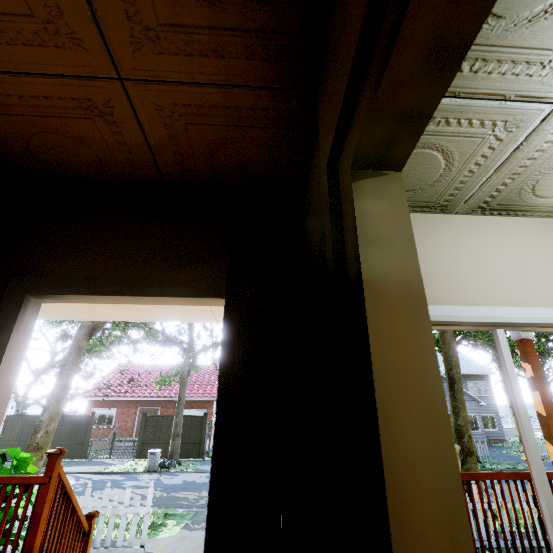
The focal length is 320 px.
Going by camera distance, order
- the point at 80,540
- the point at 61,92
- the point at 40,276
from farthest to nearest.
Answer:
1. the point at 80,540
2. the point at 40,276
3. the point at 61,92

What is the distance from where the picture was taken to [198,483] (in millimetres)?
13299

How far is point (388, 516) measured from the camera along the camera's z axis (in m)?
0.58

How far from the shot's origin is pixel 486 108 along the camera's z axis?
147cm

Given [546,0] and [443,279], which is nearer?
[546,0]

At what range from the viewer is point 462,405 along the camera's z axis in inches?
361

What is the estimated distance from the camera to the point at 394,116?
0.74 m

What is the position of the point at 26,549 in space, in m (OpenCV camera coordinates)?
(-2.26, 2.47, 3.01)

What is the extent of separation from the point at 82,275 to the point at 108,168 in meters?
0.66

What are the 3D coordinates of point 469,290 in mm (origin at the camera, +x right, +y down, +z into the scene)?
(1255, 90, 2028)

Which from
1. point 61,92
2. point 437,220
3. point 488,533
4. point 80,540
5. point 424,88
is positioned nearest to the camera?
point 424,88

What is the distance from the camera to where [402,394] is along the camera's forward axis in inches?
26.2

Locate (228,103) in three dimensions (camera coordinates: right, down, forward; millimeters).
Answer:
(-224, -814, 1486)

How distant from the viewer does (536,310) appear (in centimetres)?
198

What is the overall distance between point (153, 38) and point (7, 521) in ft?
18.2

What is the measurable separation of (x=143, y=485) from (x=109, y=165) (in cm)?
1484

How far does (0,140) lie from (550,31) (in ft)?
8.49

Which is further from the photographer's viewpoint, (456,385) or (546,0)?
(456,385)

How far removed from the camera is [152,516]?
8.75m

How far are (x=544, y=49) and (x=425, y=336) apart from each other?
1376 millimetres

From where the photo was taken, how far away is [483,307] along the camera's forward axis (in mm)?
1973

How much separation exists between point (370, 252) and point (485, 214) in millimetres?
1979
